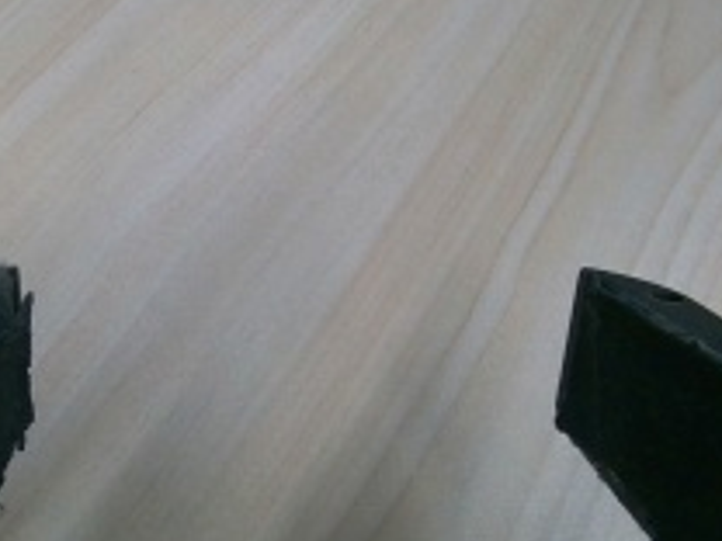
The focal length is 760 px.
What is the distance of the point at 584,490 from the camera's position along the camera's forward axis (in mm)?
143

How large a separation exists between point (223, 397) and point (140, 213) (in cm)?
4.3

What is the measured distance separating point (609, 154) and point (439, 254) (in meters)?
0.048

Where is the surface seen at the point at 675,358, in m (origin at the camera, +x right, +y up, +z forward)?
(0.032, -0.009, 0.084)

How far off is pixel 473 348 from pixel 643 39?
0.311 feet

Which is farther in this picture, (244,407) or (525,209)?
(525,209)

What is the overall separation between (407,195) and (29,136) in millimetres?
83

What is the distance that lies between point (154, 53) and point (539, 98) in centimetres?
8.9

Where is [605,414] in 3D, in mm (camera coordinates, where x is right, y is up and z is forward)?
(28, -17, 94)

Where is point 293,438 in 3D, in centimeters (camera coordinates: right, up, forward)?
(-1.3, -3.1, 13.7)

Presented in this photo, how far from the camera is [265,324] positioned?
146 mm

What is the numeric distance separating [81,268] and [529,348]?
89 millimetres

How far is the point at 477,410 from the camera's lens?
0.146 m

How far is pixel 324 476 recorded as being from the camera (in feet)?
0.444

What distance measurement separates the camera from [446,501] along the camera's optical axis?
0.138 meters

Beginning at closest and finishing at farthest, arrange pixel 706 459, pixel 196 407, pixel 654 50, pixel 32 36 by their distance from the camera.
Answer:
pixel 706 459
pixel 196 407
pixel 32 36
pixel 654 50

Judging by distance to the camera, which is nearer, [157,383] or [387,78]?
[157,383]

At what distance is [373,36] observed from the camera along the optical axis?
182mm

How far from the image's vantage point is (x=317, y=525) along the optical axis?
0.132 m

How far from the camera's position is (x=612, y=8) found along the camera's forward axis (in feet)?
0.650

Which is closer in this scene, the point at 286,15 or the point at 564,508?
the point at 564,508

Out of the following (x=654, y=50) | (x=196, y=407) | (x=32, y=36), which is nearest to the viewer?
(x=196, y=407)

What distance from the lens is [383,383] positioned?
0.476 feet
